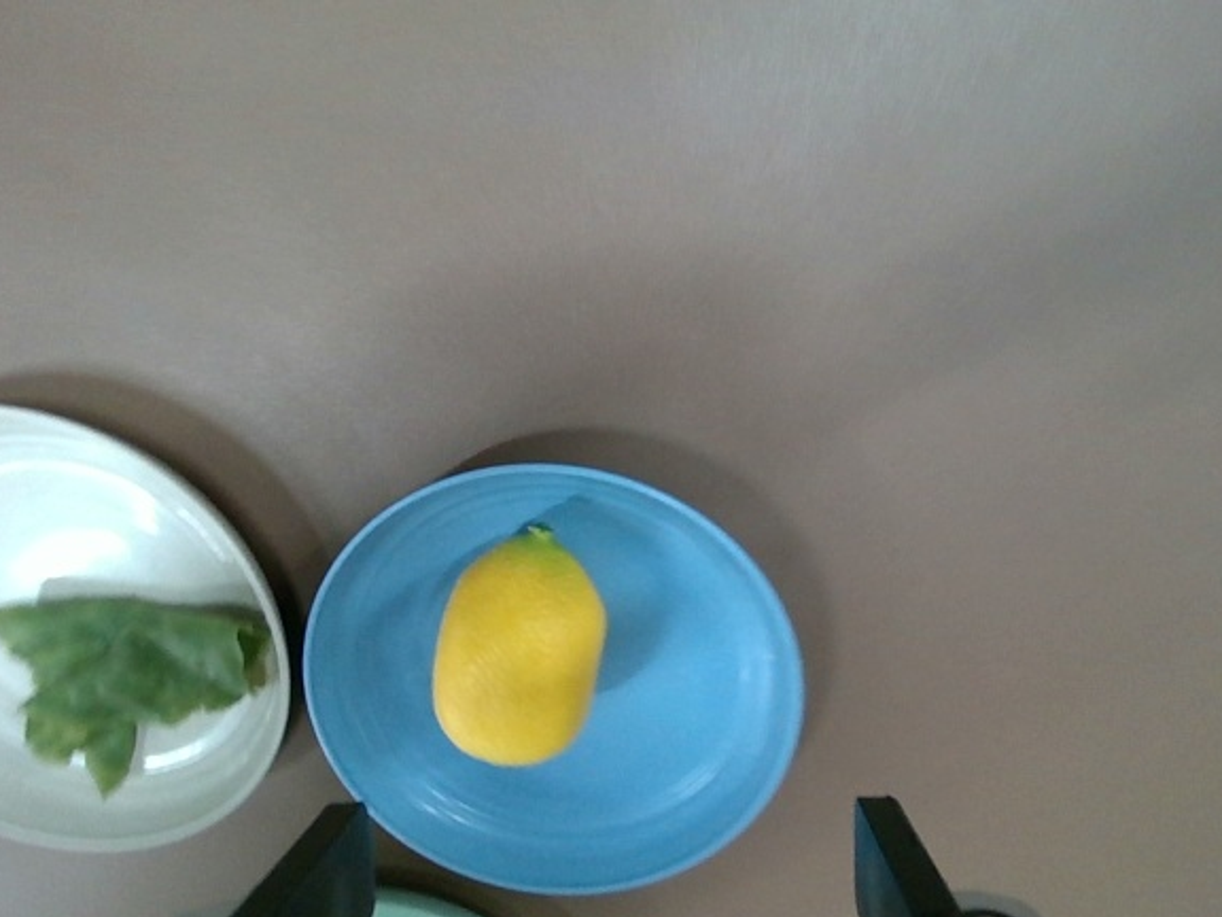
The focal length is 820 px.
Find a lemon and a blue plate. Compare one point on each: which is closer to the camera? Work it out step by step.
Lemon: at (518, 650), depth ≈ 28.1 cm
Blue plate: at (707, 735), depth ≈ 35.5 cm
Depths: 28.1 < 35.5
Closer: lemon
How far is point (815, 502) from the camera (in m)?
0.33
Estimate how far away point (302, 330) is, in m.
0.31
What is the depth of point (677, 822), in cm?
36.7
